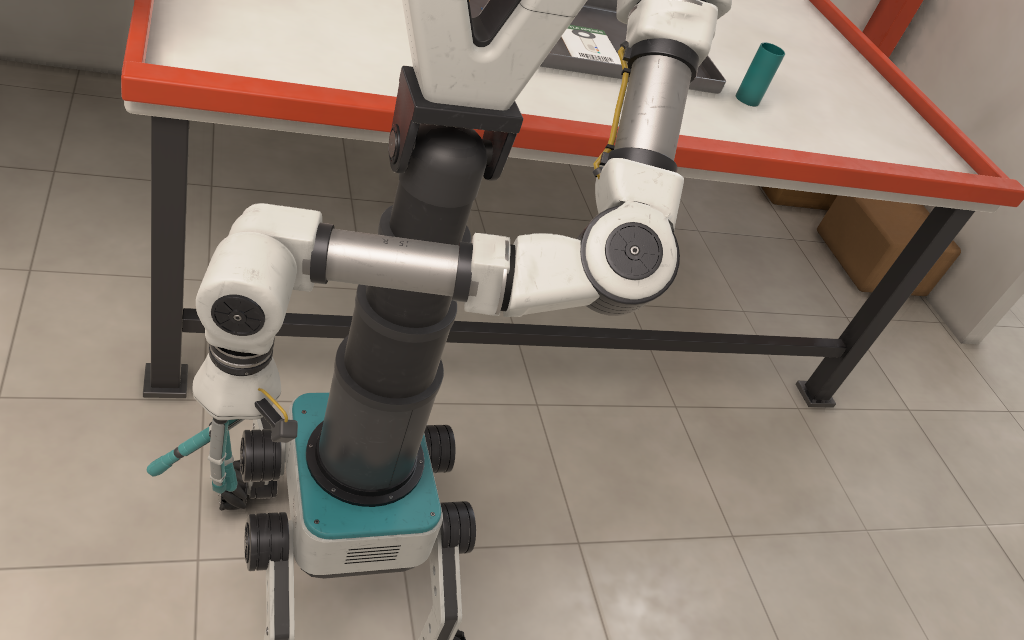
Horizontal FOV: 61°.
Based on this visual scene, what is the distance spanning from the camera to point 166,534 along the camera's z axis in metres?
1.703

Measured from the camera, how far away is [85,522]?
65.97 inches

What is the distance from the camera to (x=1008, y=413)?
2.760 metres

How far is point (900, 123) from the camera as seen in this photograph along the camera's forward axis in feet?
7.263

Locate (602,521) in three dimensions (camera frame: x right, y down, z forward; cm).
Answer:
(20.8, 46.3, 201.5)

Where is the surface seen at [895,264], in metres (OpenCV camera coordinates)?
(0.980, -0.142, 2.242)

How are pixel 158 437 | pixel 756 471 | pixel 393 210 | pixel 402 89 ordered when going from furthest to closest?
pixel 756 471
pixel 158 437
pixel 393 210
pixel 402 89

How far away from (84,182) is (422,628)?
1527 millimetres

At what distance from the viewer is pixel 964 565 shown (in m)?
2.229

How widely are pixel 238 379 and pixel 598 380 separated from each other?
1.593 m

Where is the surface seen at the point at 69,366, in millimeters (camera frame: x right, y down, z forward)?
(-970, 102, 1923)

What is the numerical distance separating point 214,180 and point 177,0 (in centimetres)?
90.5

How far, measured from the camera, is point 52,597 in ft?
5.113

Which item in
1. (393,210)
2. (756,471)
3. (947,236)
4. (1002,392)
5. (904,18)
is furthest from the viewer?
(904,18)

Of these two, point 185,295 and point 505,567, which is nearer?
point 505,567

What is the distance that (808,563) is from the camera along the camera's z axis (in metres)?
2.093

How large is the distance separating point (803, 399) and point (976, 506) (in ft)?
1.740

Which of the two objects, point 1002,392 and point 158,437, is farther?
point 1002,392

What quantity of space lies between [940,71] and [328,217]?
2.210 meters

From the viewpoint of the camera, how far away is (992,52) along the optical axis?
9.551 feet

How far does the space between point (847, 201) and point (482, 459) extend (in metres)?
1.802

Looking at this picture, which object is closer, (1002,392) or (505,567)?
(505,567)

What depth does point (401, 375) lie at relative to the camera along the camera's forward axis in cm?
123.8
